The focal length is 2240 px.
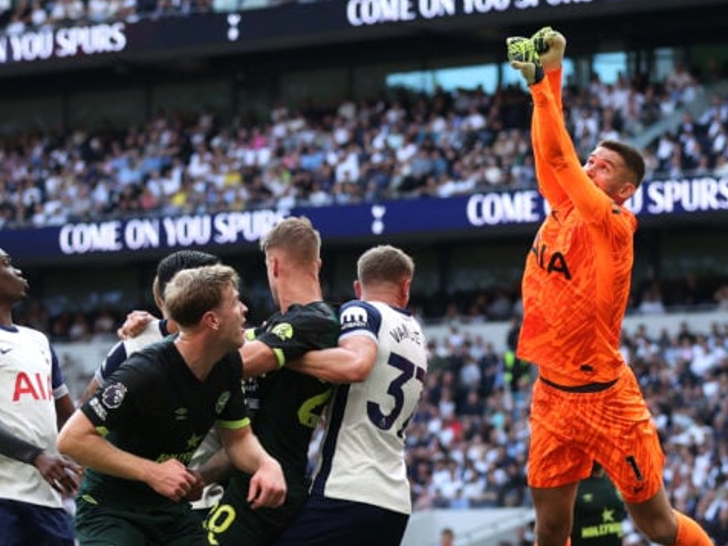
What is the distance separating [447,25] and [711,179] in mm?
7648

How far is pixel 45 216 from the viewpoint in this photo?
5206cm

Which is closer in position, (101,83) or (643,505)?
(643,505)

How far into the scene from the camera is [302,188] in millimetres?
48814

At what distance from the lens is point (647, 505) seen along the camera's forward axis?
469 inches

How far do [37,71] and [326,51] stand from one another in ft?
25.0

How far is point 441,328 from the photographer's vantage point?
1844 inches

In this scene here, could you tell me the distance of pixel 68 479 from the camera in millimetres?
9783

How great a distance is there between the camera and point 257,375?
33.0 feet

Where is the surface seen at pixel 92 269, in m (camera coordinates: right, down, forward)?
(-6.62, -0.07, 54.67)

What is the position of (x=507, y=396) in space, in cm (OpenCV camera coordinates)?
(270, 234, 4213)

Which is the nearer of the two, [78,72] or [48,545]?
[48,545]

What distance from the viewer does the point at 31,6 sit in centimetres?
5505

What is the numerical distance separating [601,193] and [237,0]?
40362 millimetres

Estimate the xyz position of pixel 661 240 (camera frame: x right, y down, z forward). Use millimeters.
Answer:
(6258, -676, 47001)

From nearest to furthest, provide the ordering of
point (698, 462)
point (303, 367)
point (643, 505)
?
1. point (303, 367)
2. point (643, 505)
3. point (698, 462)

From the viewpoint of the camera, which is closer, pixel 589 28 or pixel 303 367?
pixel 303 367

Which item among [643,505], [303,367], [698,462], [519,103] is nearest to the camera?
[303,367]

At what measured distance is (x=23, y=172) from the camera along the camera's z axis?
5429cm

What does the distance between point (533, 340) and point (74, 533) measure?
9.15 feet

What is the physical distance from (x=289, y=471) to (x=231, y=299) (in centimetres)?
128

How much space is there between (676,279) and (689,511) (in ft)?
36.8

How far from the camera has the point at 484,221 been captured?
1771 inches
